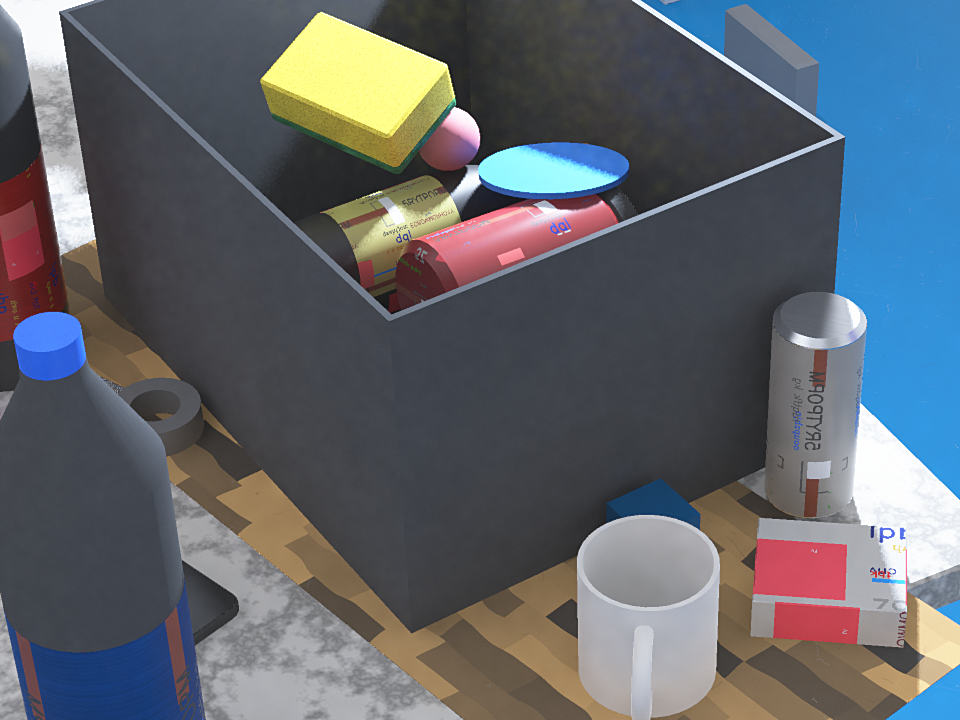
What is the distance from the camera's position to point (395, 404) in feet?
4.066

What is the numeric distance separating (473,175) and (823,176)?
0.798ft

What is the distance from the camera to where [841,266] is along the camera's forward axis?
2.974 m

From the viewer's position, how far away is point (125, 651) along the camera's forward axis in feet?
3.680

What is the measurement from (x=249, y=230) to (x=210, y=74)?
0.263 m

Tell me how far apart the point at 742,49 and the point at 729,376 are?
168.0 cm

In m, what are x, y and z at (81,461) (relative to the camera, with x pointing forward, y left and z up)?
(1.066, 0.180, -0.046)

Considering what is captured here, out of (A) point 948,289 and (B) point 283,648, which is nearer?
(B) point 283,648

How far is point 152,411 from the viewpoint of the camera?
150.5 cm

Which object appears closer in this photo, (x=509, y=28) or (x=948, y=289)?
(x=509, y=28)

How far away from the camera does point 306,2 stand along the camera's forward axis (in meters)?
1.575

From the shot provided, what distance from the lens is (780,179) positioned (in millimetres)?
1318

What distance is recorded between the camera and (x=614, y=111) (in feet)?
5.022

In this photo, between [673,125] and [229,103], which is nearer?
[673,125]

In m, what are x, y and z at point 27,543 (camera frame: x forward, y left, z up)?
(1.078, 0.206, -0.084)

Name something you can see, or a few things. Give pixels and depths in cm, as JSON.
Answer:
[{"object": "mug", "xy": [647, 641], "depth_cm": 122.9}]

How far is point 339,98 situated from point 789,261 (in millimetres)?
292

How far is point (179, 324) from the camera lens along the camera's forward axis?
1.496m
